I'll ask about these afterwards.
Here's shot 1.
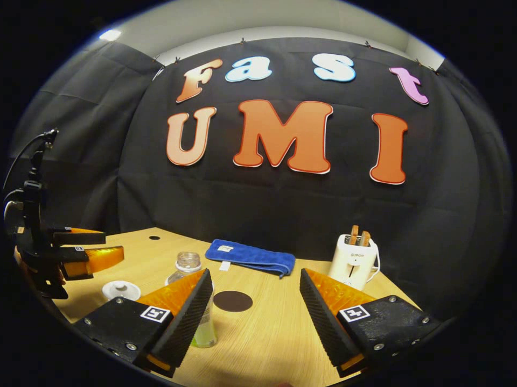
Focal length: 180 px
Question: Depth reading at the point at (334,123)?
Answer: 20.6 in

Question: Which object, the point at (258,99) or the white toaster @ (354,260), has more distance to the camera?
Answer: the point at (258,99)

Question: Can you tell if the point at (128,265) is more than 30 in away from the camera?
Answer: nope

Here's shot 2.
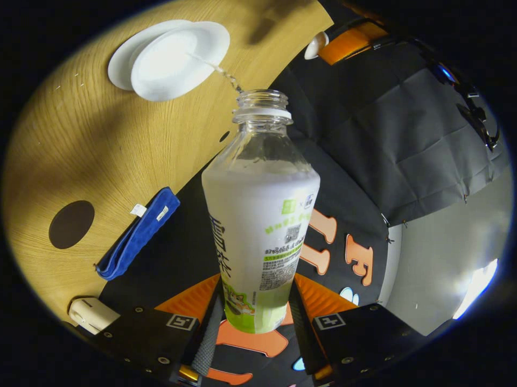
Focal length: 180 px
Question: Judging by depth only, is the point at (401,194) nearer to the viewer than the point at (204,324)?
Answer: nope

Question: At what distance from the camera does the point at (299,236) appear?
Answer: 3.1 in

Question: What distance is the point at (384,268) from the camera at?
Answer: 34.9 in

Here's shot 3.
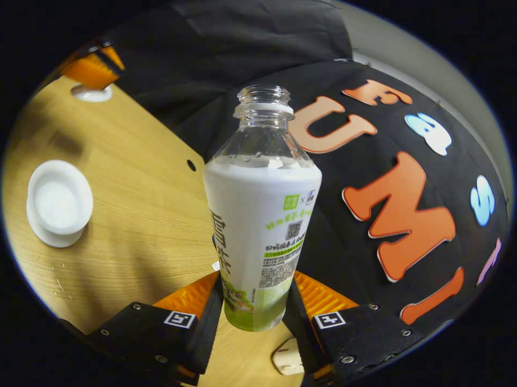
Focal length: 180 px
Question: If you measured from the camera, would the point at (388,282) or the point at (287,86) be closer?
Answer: the point at (388,282)

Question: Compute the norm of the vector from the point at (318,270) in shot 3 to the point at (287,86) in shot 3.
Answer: 33.7 in

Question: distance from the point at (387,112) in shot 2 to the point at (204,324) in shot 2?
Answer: 44.9 in

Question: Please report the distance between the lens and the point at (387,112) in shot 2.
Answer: 26.1 in

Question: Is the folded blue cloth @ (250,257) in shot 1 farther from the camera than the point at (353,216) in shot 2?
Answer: nope

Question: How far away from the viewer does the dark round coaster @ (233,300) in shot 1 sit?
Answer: 12.7 in

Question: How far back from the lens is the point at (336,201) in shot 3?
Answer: 17.5 in

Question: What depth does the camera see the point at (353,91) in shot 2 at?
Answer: 25.9 in

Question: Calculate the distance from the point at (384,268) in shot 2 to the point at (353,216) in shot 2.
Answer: 24.4 in

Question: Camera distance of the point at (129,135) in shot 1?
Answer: 31.0 in

